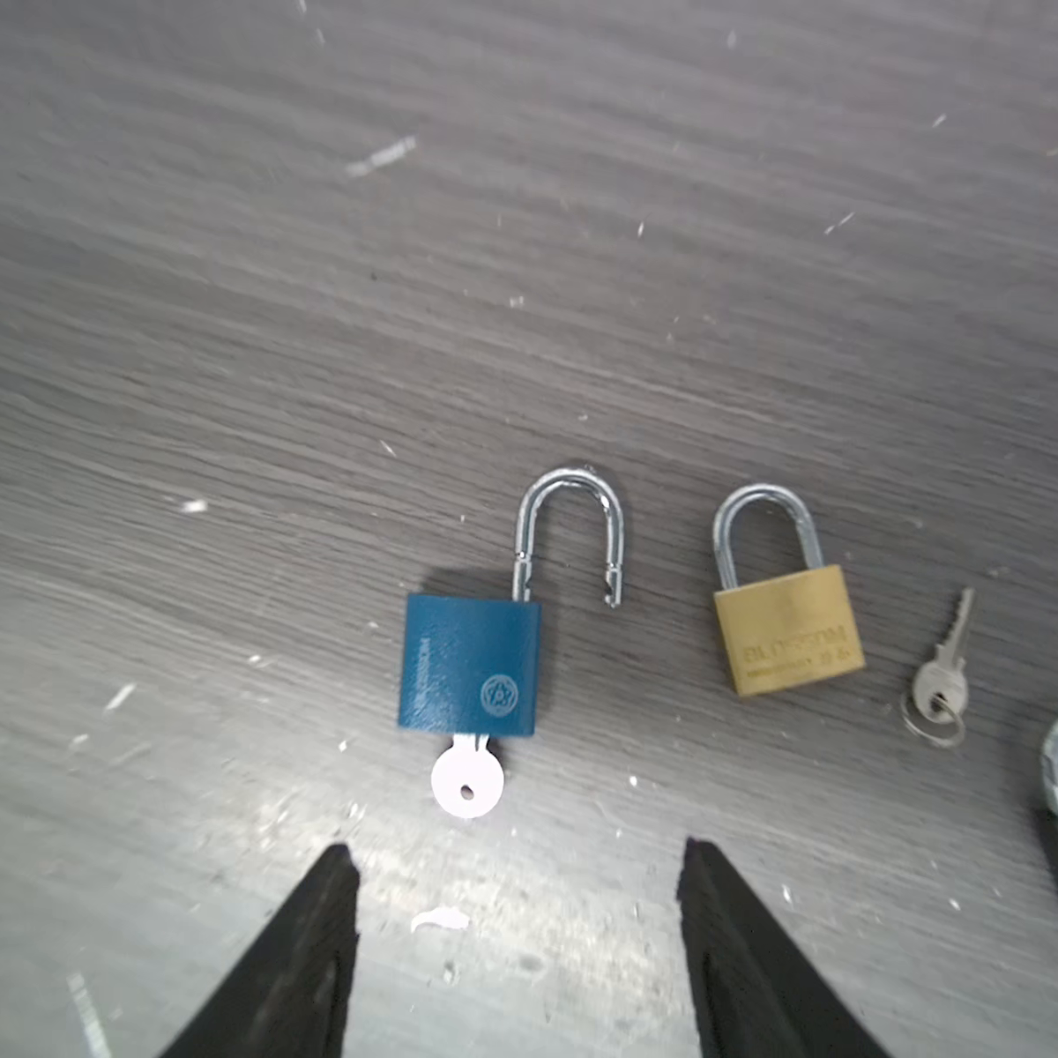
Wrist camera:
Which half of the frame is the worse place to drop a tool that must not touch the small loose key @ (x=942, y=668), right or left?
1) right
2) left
1) right
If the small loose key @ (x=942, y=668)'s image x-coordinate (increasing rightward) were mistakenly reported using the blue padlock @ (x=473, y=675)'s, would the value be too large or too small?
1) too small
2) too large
1) too small
